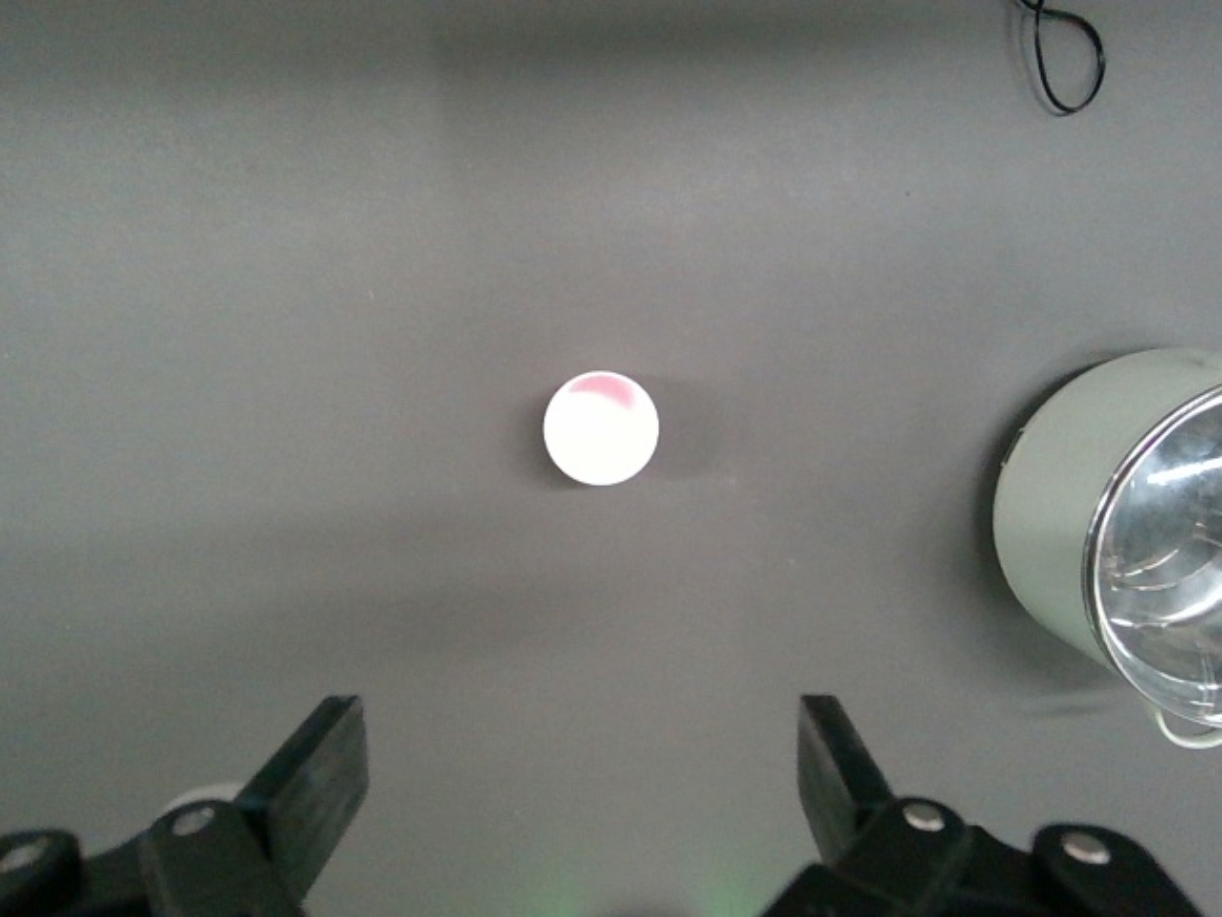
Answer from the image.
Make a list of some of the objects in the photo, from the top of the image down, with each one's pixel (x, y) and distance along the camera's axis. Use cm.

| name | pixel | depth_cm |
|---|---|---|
| white round object | [598, 428] | 56.1 |
| white round object | [1108, 501] | 47.1 |
| white round object | [228, 791] | 63.4 |

